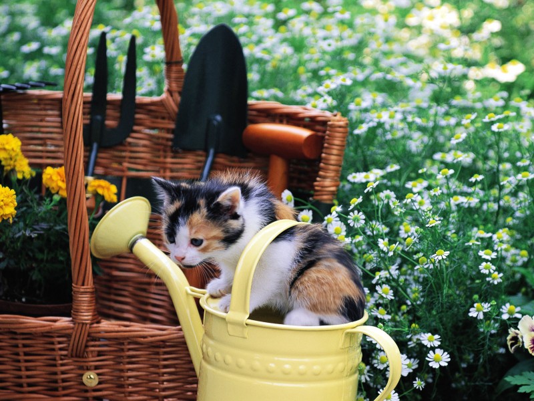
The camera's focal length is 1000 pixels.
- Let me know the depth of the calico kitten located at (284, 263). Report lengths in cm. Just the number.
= 75.8
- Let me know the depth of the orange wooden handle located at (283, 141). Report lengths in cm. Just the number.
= 95.4
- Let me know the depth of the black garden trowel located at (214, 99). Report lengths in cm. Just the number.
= 101.5
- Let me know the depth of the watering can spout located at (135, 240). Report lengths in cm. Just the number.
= 80.7
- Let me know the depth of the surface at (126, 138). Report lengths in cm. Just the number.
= 104.3
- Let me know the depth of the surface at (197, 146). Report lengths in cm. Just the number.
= 102.1
